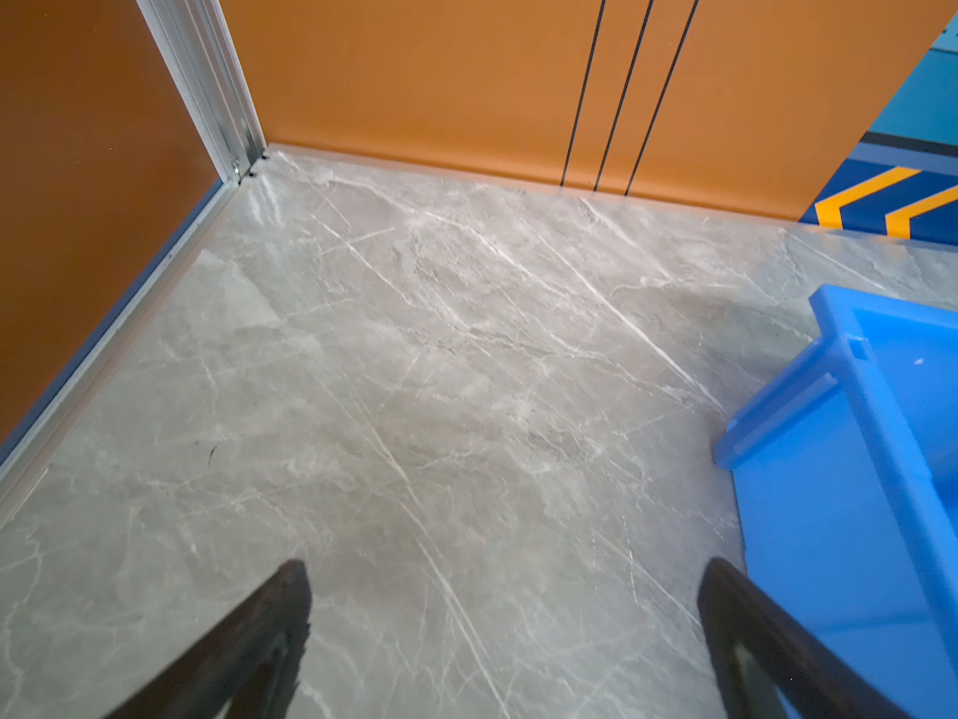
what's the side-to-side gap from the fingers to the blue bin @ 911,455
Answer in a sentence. The sideways correction needed to align the end effector with the blue bin @ 911,455 is 14.2 cm to the right.
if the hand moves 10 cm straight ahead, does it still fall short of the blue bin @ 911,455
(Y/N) N
